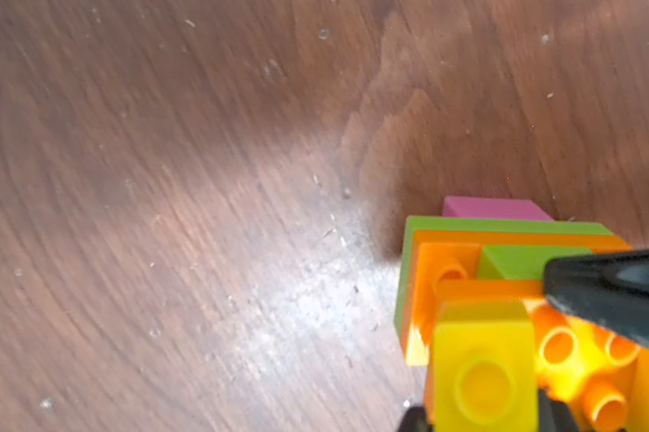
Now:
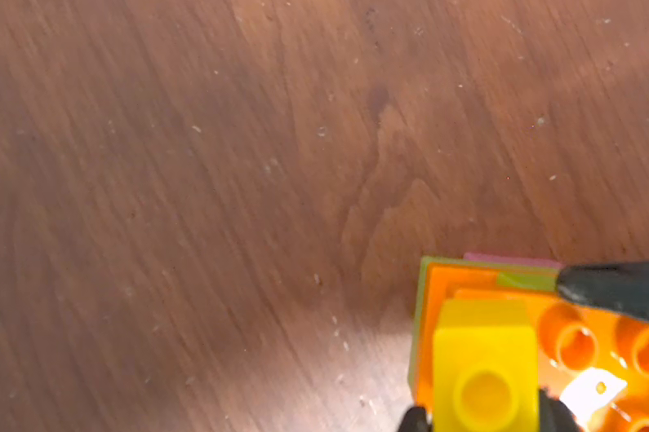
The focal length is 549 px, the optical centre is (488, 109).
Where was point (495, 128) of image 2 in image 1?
[500, 42]
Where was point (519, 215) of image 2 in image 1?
[515, 128]
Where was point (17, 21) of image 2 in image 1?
out of view
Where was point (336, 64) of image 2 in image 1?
out of view
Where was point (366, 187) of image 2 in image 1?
[367, 93]
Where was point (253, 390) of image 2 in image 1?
[255, 275]
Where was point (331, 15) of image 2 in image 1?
out of view
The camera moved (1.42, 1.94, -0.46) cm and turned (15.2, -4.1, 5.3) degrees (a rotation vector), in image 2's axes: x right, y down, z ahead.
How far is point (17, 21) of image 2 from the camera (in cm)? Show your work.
In image 1: out of view, so can't triangulate
Depth ≈ 14.6 cm
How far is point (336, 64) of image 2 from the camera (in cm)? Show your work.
In image 1: out of view, so can't triangulate
Depth ≈ 16.5 cm
